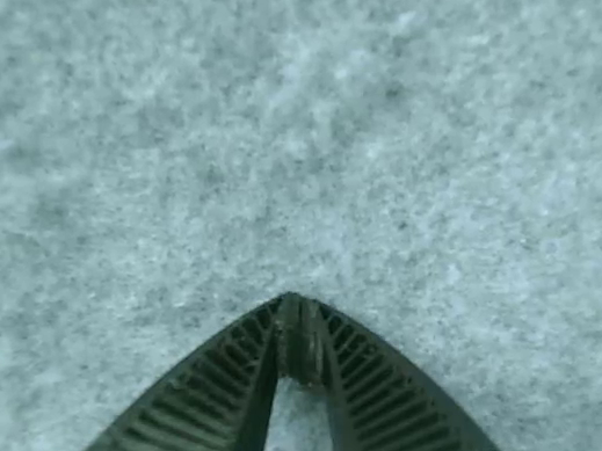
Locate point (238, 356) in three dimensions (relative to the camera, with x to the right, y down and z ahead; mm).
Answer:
(-12, 24, 100)

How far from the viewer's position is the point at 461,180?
0.10m

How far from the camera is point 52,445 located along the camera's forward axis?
0.431ft

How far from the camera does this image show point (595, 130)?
3.82 inches

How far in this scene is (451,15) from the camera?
94 mm

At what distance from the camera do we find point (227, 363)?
0.10 m

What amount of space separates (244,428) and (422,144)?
61 millimetres

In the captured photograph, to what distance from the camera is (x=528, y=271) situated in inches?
4.17

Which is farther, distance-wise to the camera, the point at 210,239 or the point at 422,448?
the point at 210,239

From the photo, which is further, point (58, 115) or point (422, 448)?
point (58, 115)

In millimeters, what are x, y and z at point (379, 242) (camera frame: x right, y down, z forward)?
(16, 4, 108)

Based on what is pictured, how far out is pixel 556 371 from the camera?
0.362ft

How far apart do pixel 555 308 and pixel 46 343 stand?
0.368 ft

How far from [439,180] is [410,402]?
0.04 meters

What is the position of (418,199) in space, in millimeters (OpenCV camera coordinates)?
(24, -5, 105)

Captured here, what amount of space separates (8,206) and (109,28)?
4.4cm

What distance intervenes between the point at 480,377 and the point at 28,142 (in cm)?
10.8

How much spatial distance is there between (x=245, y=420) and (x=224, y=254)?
0.123ft

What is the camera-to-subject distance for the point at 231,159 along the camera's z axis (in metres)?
0.11

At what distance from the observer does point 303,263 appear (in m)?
0.11
